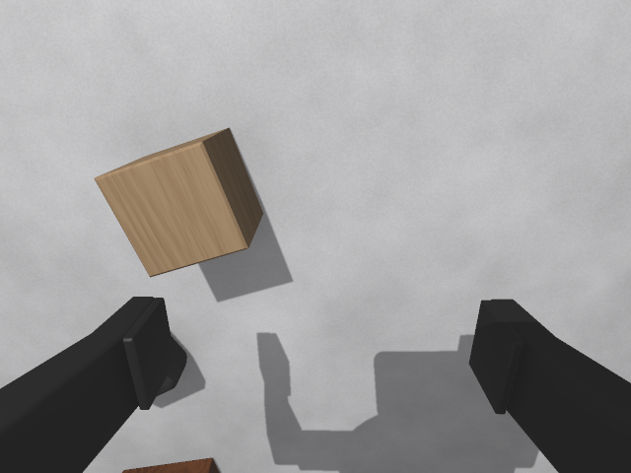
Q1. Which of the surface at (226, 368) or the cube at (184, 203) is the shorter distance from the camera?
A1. the cube at (184, 203)

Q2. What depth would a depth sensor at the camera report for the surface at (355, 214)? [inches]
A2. 5.9 inches

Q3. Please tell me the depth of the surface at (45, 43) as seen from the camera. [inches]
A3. 5.0 inches

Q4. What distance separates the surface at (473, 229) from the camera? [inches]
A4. 6.0 inches

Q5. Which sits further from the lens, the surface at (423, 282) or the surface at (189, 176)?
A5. the surface at (423, 282)

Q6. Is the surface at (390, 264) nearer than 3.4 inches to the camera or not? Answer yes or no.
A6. no

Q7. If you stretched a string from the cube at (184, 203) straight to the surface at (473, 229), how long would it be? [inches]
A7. 4.5 inches

